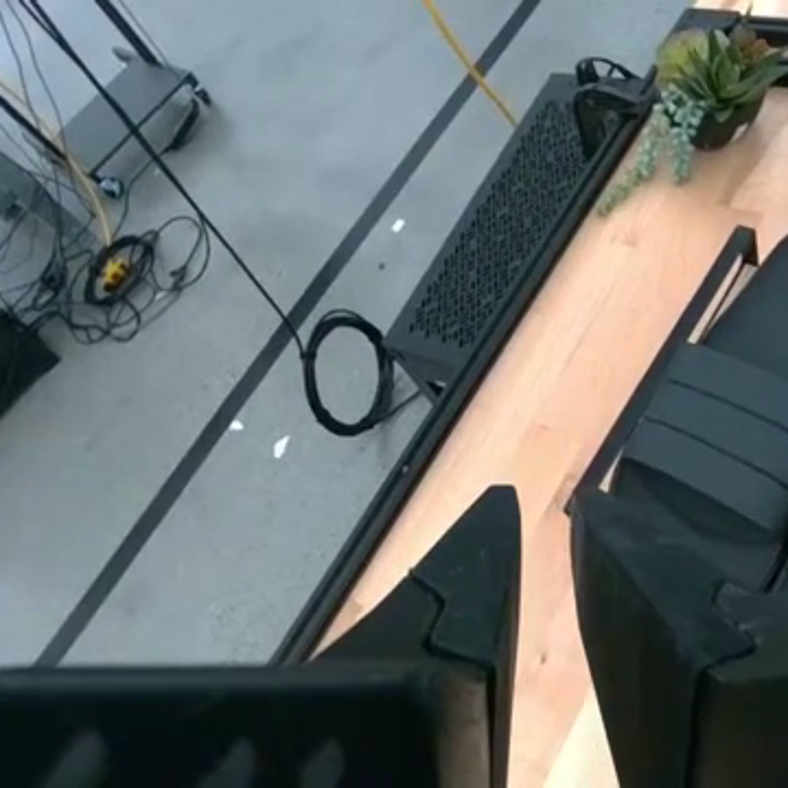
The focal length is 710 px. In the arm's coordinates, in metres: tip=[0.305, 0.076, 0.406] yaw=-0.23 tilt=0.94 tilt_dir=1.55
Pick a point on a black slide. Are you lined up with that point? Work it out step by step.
Black slide: at (745, 425)
Spot straight below the gripper: (688, 761)
Offset right in the picture ≈ 0.054 m
Offset up in the picture ≈ 0.120 m
Picture right, in the arm's axes = (cos(yaw), sin(yaw)) = (cos(-0.23), sin(-0.23)) = (0.974, -0.228)
Picture up, in the arm's axes = (-sin(yaw), cos(yaw)) = (0.228, 0.974)
Move = offset right × picture right + offset up × picture up = 0.054 × (0.974, -0.228) + 0.120 × (0.228, 0.974) = (0.080, 0.105) m
Goal = tip + move = (0.305, 0.076) + (0.080, 0.105) = (0.385, 0.181) m
Distance to move = √(0.080² + 0.105²) = 0.132 m
Lined up (within 0.02 m)? 0.132 ≥ 0.02, so no
